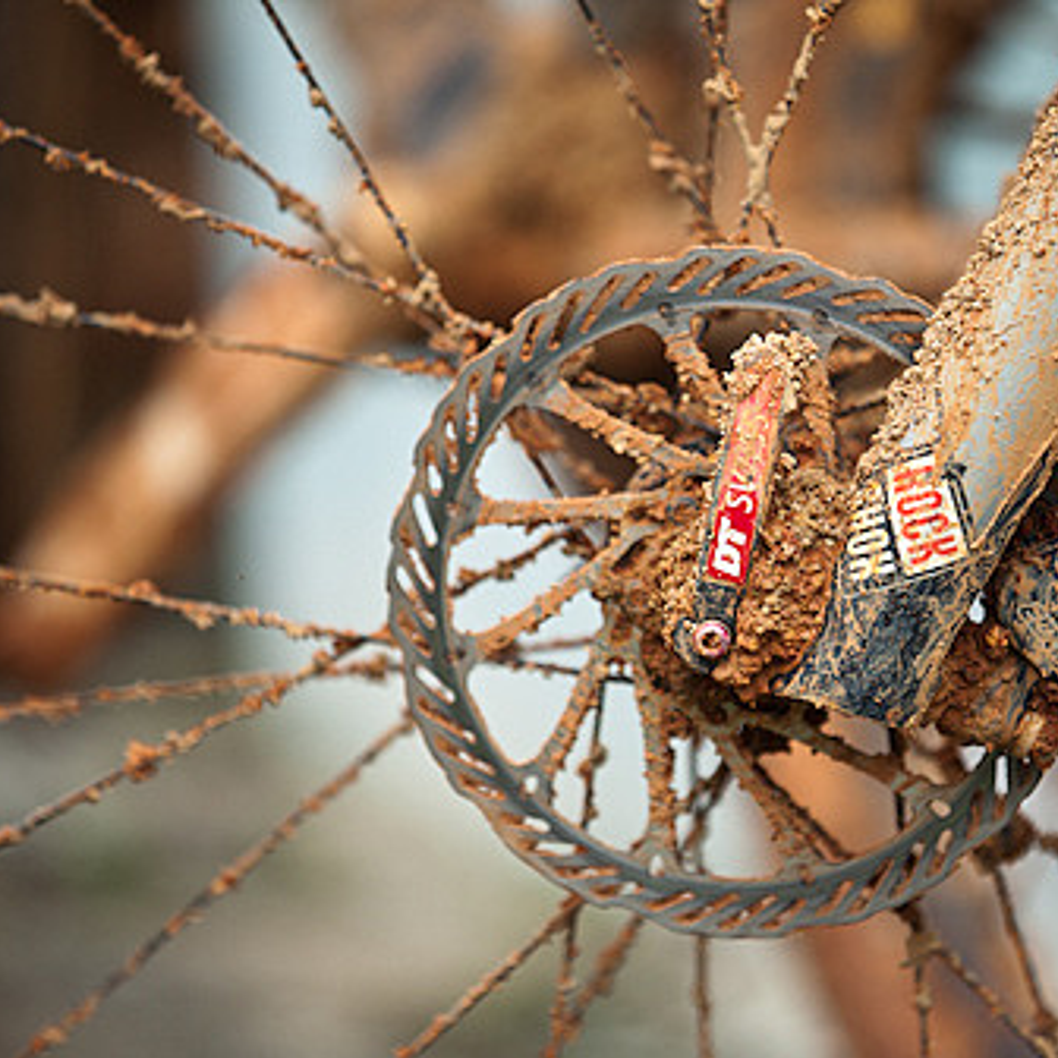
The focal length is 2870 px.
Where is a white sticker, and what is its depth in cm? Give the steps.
Pixel: (924, 514)
Opposite edges: (911, 458), (936, 568)
Apparent span = sqrt((936 - 911)^2 + (568 - 458)^2) = 113 px
Actual span: about 2.7 cm
Depth = focal length * actual span / apparent span = 2870 * 2.7 / 113 = 68.6 cm
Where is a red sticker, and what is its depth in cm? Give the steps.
Pixel: (744, 480)
Opposite edges: (719, 580), (769, 373)
Apparent span = sqrt((769 - 719)^2 + (580 - 373)^2) = 213 px
Actual span: about 5.1 cm
Depth = focal length * actual span / apparent span = 2870 * 5.1 / 213 = 68.7 cm
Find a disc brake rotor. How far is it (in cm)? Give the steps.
Pixel: (621, 621)
Opposite edges: (565, 288), (760, 930)
Apparent span = sqrt((760 - 565)^2 + (930 - 288)^2) = 671 px
Actual span: about 16.7 cm
Depth = focal length * actual span / apparent span = 2870 * 16.7 / 671 = 71.4 cm
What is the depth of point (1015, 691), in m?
0.70
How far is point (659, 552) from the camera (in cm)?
71.0
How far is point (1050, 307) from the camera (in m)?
0.67
